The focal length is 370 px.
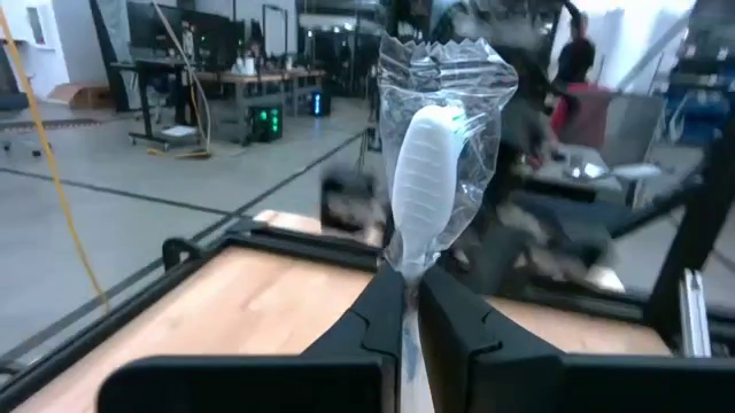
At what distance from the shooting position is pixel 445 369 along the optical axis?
0.241ft

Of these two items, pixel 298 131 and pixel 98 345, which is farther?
pixel 298 131

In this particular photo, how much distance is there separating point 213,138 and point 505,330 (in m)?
5.295

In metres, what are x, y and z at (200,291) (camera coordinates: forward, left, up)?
(0.556, 0.255, -0.123)

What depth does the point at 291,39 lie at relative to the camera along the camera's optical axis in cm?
535.5

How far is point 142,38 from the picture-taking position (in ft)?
13.122

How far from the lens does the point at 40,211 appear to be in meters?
2.668

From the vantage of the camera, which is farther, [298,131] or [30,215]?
[298,131]

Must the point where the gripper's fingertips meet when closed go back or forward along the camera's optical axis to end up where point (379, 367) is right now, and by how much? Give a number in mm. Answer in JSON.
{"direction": "back", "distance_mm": 74}

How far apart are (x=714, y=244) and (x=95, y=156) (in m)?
4.881

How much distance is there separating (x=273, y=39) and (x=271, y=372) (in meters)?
5.872

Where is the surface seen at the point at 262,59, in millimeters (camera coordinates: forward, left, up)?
(5101, 1487, 2081)

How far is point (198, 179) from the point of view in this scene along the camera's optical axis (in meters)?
3.537

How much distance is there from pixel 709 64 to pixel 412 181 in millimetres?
6089

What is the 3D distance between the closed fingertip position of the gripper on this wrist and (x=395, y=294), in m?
0.028

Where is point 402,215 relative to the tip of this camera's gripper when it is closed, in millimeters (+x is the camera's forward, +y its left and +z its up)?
(-11, 2, 18)

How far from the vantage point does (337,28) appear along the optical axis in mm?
5499

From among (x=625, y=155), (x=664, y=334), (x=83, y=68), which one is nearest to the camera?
(x=664, y=334)

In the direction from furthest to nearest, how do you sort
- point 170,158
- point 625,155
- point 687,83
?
1. point 687,83
2. point 170,158
3. point 625,155

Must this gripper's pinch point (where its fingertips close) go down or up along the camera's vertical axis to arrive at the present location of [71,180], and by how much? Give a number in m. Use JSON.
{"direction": "up", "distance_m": 0.281}

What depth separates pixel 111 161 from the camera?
3825mm

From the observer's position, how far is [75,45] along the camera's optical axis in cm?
489.3

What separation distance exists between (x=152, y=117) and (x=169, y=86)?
1.664ft

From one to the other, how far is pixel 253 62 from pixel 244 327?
16.805ft

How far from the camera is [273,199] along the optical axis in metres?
3.270

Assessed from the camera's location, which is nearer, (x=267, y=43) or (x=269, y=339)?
(x=269, y=339)

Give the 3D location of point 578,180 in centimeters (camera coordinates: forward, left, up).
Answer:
(107.9, -60.6, 8.6)
